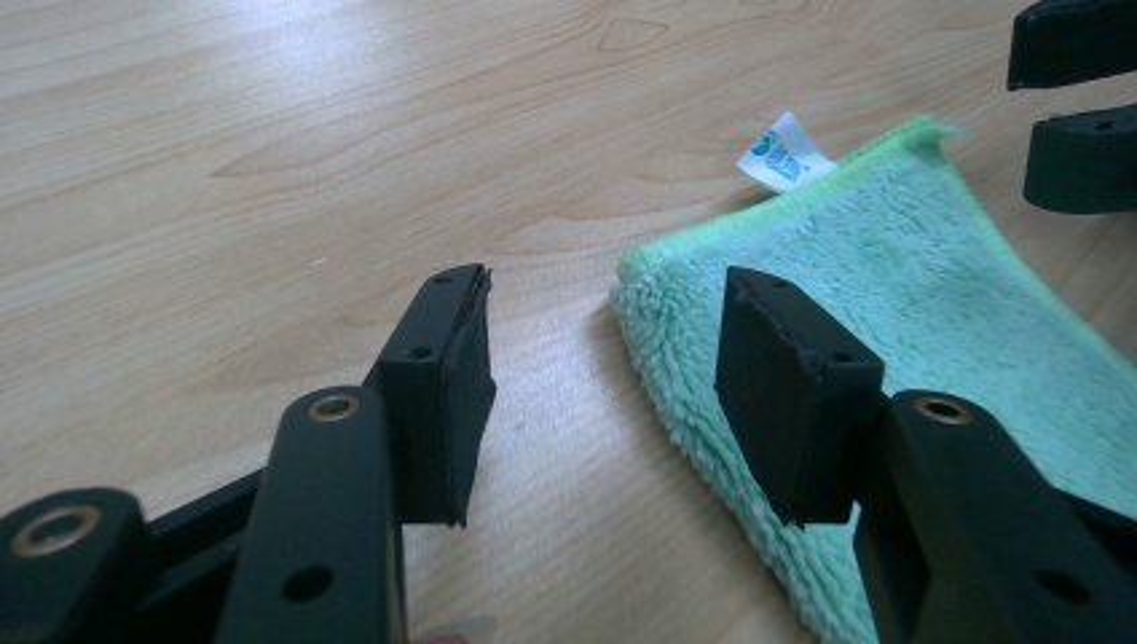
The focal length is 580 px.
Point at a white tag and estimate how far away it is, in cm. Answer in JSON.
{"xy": [784, 151], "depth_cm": 16.5}
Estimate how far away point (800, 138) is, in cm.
16.4
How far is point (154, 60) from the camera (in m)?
0.162
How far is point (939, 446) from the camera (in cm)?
6.5
